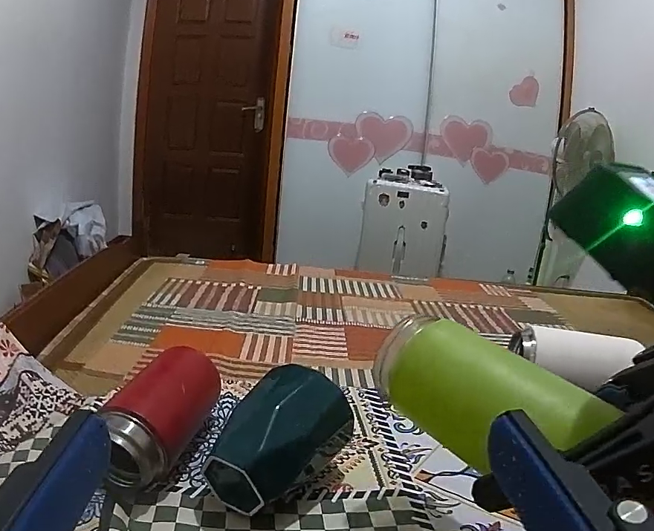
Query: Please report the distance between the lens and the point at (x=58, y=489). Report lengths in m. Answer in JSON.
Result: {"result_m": 0.08}
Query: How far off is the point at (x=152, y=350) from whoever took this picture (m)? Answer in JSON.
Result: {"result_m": 0.80}
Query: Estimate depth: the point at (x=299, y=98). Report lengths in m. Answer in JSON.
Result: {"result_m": 2.08}
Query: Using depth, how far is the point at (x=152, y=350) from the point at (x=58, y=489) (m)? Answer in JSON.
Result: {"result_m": 0.78}
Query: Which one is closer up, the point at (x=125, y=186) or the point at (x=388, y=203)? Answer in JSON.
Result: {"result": "point at (x=388, y=203)"}
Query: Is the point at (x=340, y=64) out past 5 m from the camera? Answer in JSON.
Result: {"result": false}
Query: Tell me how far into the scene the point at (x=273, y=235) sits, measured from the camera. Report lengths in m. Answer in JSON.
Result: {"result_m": 2.22}
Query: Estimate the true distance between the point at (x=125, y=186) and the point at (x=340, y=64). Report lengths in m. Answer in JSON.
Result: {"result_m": 1.55}
